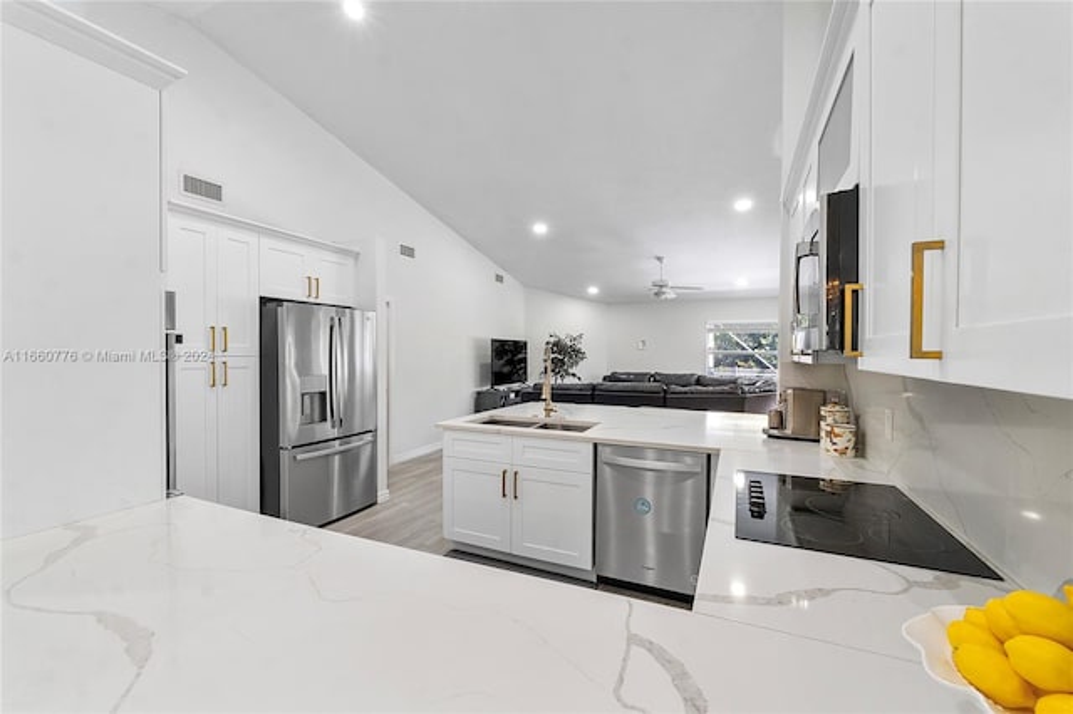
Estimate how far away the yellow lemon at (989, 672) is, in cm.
45.7
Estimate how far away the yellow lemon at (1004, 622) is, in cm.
48.2
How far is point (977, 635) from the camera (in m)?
0.498
